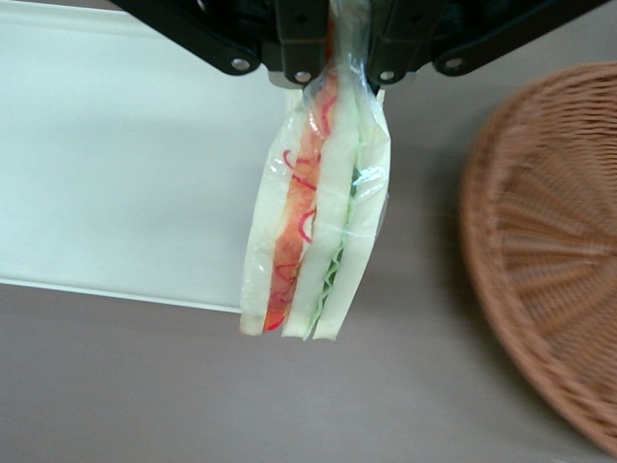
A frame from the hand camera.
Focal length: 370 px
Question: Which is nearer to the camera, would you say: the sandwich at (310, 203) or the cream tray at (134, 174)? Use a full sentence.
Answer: Between the sandwich at (310, 203) and the cream tray at (134, 174), the one that comes first in depth is the sandwich.

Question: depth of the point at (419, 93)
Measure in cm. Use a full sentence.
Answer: The point at (419, 93) sits 33.9 cm from the camera.

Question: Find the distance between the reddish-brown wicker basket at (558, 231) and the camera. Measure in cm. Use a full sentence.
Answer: The reddish-brown wicker basket at (558, 231) lies at roughly 28.2 cm from the camera.

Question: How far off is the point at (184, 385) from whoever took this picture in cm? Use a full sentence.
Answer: Measured from the camera, the point at (184, 385) is 25.4 cm away.

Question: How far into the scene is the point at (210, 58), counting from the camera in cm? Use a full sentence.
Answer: Relative to the camera, the point at (210, 58) sits at a depth of 10.6 cm.

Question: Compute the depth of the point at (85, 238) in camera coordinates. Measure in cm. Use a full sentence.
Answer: Along the camera's viewing axis, the point at (85, 238) is 28.6 cm out.

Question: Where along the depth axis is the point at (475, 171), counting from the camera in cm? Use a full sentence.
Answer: Along the camera's viewing axis, the point at (475, 171) is 25.3 cm out.

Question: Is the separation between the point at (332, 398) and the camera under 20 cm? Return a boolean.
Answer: False

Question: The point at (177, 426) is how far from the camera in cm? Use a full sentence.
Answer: Looking through the camera, the point at (177, 426) is about 24.5 cm away.

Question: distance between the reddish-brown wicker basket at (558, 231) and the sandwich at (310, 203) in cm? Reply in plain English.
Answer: Straight-line distance, the reddish-brown wicker basket at (558, 231) to the sandwich at (310, 203): 24.1 cm.

